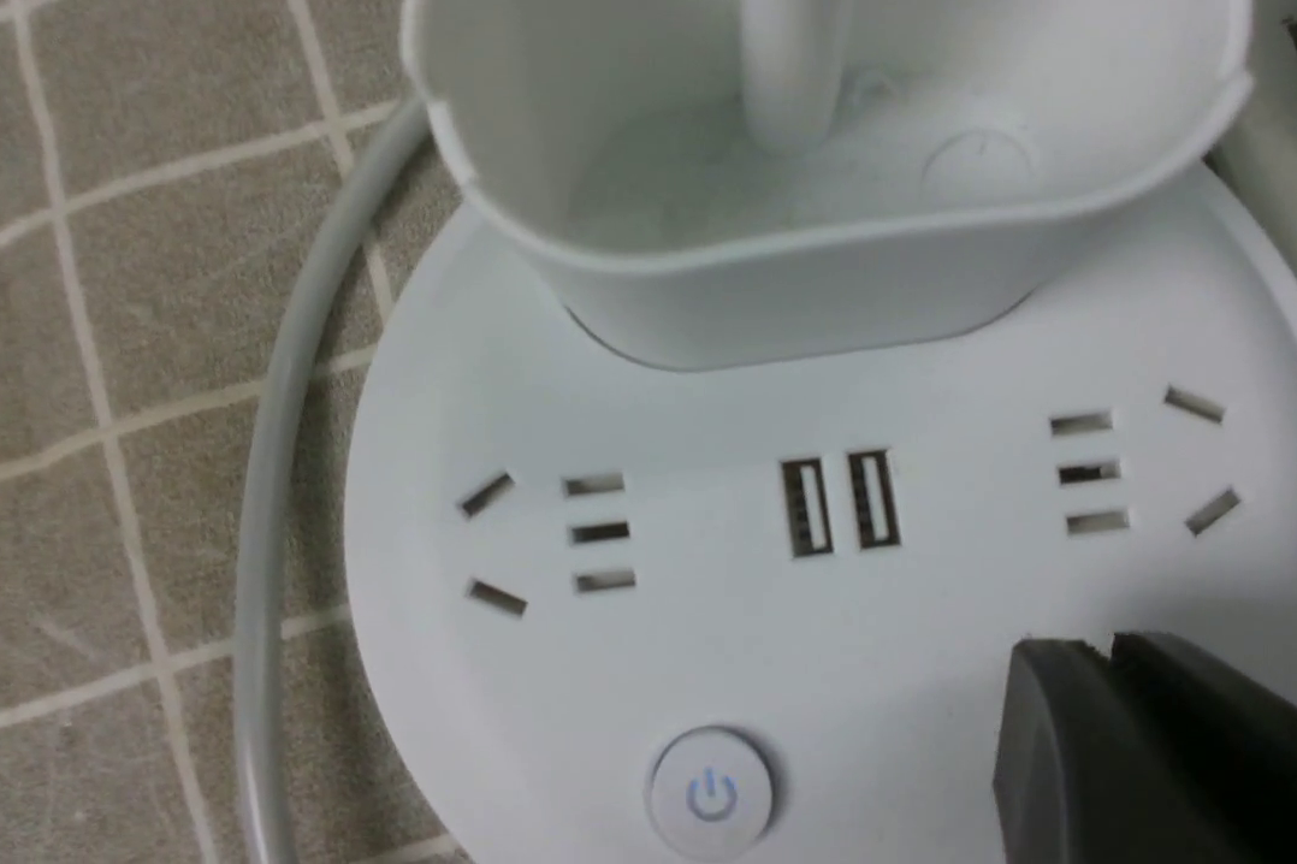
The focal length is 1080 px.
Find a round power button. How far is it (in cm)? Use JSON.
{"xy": [710, 786], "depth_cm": 13.5}
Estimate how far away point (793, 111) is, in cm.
13.6
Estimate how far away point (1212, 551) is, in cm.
13.7
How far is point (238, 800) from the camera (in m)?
0.169
